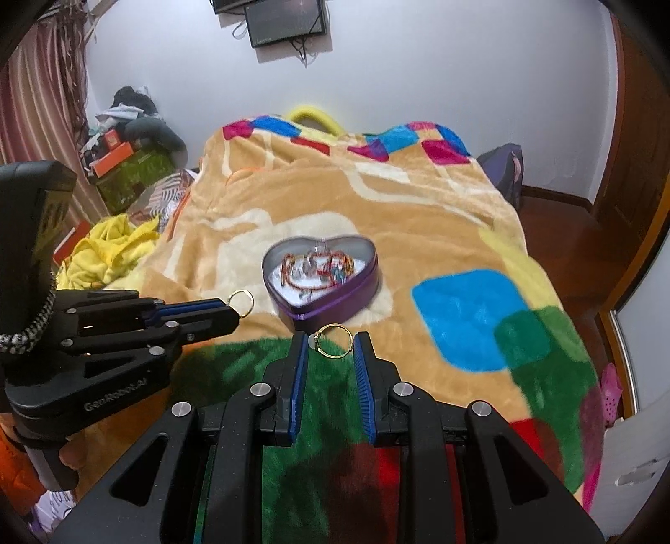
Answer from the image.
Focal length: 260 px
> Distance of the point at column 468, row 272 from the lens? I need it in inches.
8.4 in.
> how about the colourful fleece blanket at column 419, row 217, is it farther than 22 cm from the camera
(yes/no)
Yes.
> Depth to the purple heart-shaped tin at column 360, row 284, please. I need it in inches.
7.7 in.
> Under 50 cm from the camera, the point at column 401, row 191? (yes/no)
Yes.
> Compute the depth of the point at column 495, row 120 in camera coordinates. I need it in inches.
40.4 in.
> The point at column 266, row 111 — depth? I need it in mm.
1255 mm.
